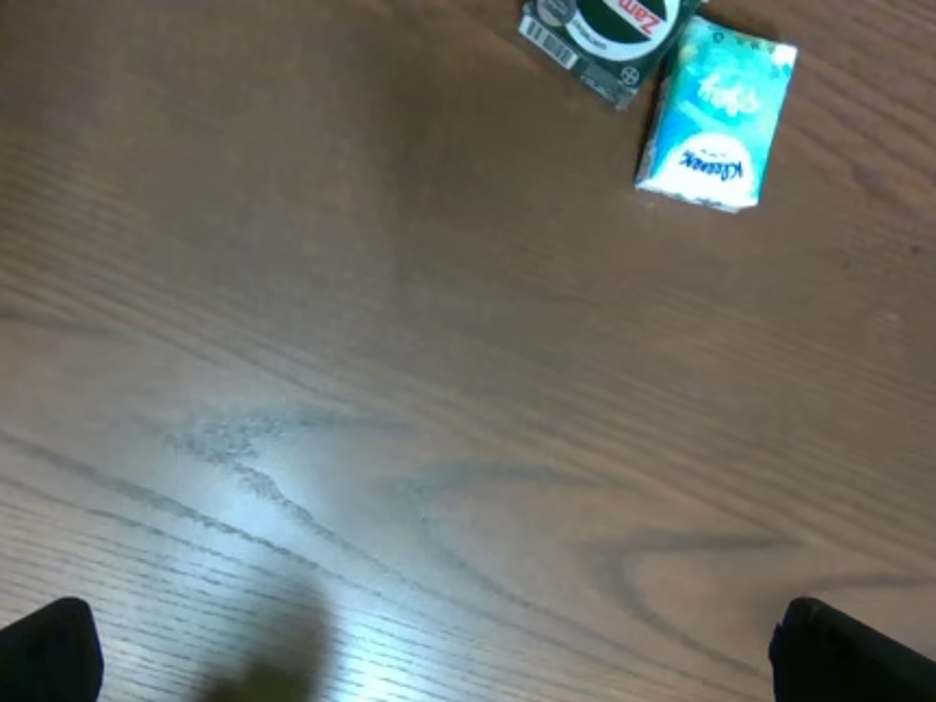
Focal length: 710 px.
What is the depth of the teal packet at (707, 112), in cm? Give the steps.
Real span ~ 5.1 cm
Endpoints: (663, 101), (774, 130)
Apparent span = sqrt((774 - 663)**2 + (130 - 101)**2) = 115 px
Distance from the camera = focal length * real span / apparent span = 710 * 5.1 / 115 = 31.5 cm
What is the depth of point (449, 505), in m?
0.356
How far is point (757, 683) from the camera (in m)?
0.384
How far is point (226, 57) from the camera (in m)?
0.322
